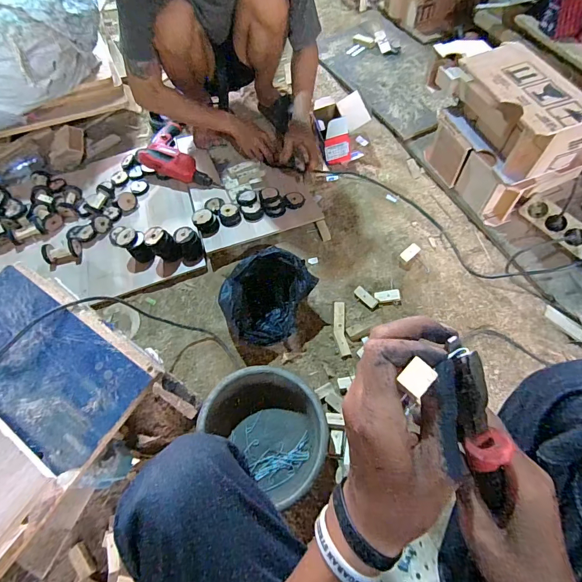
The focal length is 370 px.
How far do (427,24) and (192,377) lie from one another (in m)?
1.328

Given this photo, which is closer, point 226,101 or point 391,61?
point 226,101

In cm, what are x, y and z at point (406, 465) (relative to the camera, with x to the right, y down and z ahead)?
(6.7, 10.2, 23.7)

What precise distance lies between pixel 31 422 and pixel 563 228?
1.008m

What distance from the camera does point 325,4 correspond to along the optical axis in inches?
55.73

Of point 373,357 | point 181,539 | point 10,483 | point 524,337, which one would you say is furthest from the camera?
point 524,337

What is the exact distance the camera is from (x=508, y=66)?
71.0 centimetres

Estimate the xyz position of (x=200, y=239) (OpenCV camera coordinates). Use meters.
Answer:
(-0.209, -0.122, 0.826)

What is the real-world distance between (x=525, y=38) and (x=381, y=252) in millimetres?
774

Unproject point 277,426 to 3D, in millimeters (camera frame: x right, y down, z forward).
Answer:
(-28, 245, 713)

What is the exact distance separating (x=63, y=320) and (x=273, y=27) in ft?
2.522

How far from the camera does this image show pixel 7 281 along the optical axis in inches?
22.23

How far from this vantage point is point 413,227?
871 millimetres

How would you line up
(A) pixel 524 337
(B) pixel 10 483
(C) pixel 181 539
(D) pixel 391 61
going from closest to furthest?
(C) pixel 181 539 → (B) pixel 10 483 → (A) pixel 524 337 → (D) pixel 391 61

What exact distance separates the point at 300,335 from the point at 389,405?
0.561 m

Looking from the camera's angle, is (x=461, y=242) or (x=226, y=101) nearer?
(x=461, y=242)

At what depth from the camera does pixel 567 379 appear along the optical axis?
0.335 metres

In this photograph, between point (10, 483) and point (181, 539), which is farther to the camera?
point (10, 483)

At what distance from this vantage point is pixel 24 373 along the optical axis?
511 millimetres

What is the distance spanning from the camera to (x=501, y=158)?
75.8cm

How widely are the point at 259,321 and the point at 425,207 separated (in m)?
0.513

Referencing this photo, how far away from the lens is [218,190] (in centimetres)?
91.0

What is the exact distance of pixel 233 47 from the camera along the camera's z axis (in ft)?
2.939
